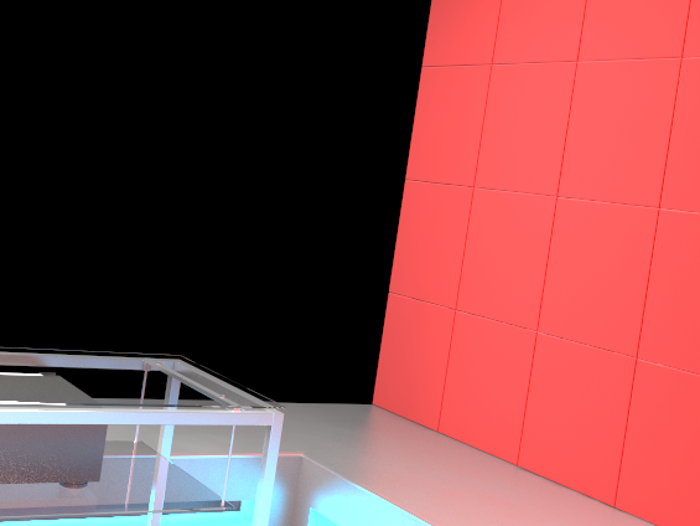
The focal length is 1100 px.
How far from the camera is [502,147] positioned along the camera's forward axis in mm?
4270

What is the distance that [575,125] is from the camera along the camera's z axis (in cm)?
393

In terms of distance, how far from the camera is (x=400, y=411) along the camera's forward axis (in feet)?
15.4

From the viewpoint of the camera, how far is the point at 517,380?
4075 mm

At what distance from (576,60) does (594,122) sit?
26 centimetres

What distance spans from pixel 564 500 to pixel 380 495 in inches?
26.2

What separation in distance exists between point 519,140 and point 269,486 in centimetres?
226

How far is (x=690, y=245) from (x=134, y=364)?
183 centimetres

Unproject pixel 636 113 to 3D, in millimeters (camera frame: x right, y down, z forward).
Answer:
(976, -509, 3679)

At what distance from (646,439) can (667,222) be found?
27.8 inches

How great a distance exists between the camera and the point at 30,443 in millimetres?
2184

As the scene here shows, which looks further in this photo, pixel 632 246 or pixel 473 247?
pixel 473 247

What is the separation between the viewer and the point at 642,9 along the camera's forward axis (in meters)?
3.70

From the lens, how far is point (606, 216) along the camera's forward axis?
3756 mm

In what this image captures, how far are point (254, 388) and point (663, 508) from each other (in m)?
1.80

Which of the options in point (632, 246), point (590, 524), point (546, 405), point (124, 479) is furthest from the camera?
point (546, 405)

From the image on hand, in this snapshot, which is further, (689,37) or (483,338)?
(483,338)

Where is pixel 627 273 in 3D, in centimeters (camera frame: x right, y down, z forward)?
(93, 4, 365)

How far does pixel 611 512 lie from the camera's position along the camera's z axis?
3.54 metres

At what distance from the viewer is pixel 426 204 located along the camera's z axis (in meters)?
4.67

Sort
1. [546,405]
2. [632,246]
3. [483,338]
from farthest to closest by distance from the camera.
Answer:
1. [483,338]
2. [546,405]
3. [632,246]

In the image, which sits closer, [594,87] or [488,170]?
[594,87]

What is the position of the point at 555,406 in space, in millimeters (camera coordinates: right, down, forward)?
(733, 509, 3889)
